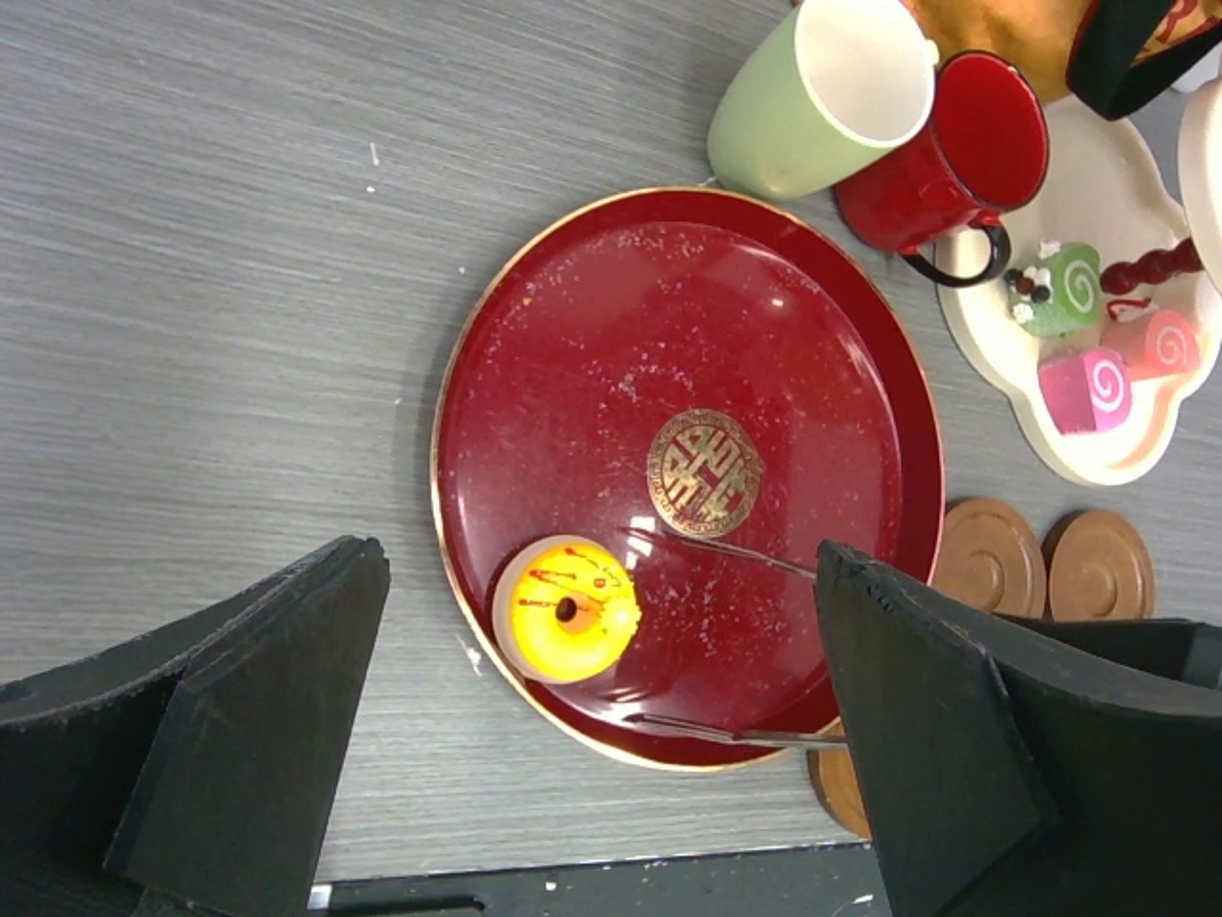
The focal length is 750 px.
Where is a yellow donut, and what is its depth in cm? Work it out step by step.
Pixel: (566, 612)
Endpoints: (544, 539), (583, 679)
Span in pixels = sqrt((583 - 544)**2 + (679 - 539)**2) = 145 px
True span ~ 6.6 cm
Depth = focal length * true span / span in pixels = 750 * 6.6 / 145 = 34.1 cm
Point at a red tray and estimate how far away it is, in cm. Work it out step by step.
Pixel: (680, 362)
Endpoints: (530, 700), (833, 245)
Span in pixels = sqrt((833 - 530)**2 + (700 - 245)**2) = 547 px
True span ~ 29.6 cm
Depth = focal length * true span / span in pixels = 750 * 29.6 / 547 = 40.6 cm
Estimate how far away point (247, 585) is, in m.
0.322
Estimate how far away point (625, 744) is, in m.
0.363
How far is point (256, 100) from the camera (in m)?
0.336
